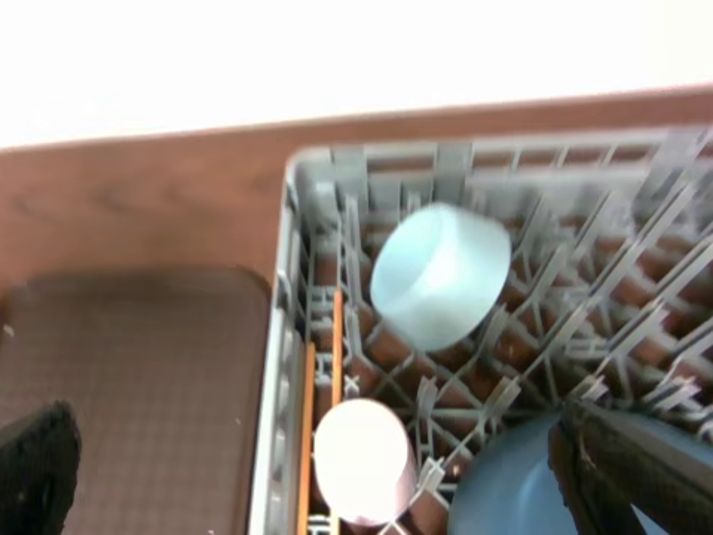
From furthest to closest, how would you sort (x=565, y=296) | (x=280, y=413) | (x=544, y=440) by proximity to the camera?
(x=565, y=296), (x=280, y=413), (x=544, y=440)

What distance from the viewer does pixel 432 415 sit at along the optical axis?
0.390 meters

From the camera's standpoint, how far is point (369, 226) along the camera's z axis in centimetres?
48.8

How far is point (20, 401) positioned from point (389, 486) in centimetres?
36.4

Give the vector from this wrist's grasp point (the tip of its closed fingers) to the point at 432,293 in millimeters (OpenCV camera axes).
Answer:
(62, -16, 247)

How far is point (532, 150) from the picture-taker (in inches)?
17.06

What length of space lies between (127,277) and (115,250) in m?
0.045

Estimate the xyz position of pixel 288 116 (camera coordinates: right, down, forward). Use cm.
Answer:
(-8.5, -18.9, 59.7)

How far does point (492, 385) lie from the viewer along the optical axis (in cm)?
40.7

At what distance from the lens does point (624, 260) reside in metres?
0.442

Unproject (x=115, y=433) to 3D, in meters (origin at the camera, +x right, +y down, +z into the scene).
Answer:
(-0.213, 0.147, 0.405)

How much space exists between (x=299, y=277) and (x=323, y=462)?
0.170m

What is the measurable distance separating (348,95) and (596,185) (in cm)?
28.6

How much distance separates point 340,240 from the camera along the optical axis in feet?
1.551

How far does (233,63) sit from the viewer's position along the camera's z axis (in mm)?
532

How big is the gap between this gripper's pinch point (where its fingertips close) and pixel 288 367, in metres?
0.280

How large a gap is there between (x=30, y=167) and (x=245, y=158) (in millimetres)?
296

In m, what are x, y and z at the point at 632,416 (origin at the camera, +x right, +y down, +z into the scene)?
(0.202, 0.110, 0.376)

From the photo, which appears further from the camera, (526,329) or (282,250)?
(526,329)

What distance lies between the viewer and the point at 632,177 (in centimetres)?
45.6

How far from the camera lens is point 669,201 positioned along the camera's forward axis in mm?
450

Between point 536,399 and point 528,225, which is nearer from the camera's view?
point 536,399

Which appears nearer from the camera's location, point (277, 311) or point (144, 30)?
point (277, 311)

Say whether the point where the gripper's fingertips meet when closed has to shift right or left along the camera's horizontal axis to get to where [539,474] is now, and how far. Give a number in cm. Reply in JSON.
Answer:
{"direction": "right", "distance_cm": 11.5}

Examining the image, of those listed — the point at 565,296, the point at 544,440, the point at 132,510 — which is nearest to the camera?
the point at 544,440

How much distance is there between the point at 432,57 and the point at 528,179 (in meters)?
0.186

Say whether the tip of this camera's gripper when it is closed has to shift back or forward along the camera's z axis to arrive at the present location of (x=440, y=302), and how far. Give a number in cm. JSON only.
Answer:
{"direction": "forward", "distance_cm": 24.7}
